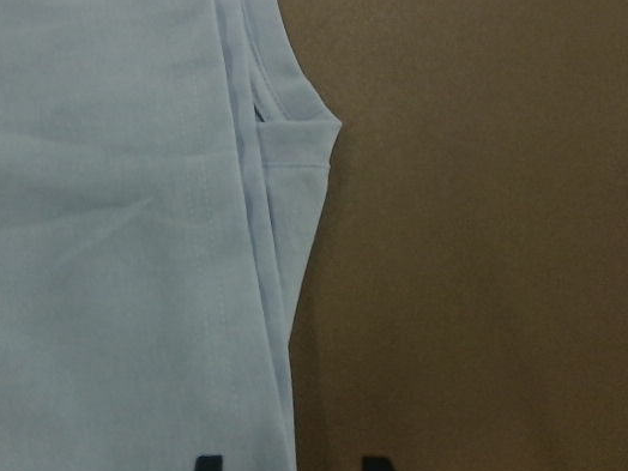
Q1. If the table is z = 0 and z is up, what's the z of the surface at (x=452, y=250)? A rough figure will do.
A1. It's 0 inches up.

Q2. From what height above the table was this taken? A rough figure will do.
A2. It's 8 inches up.

